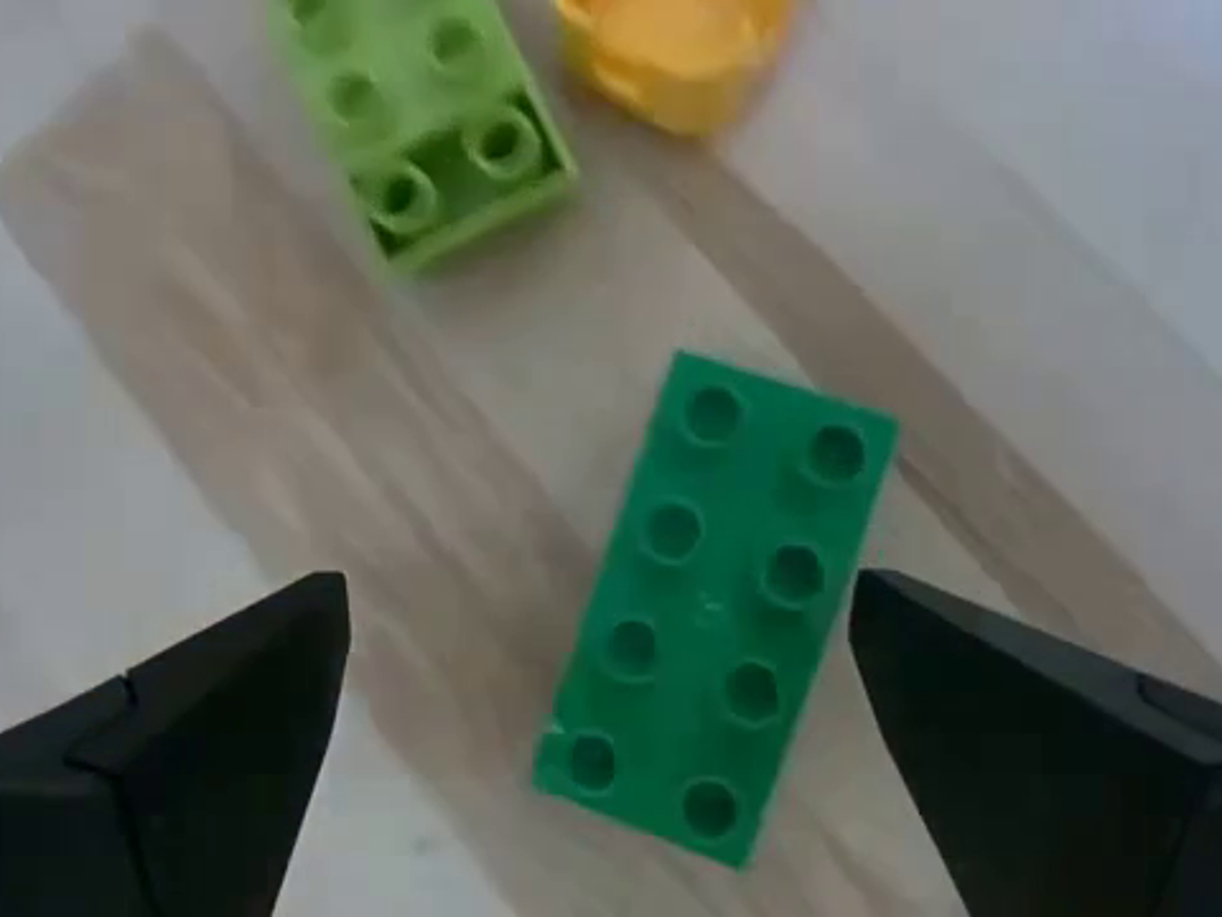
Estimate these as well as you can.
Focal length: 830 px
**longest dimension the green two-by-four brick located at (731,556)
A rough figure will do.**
Roughly 6 cm

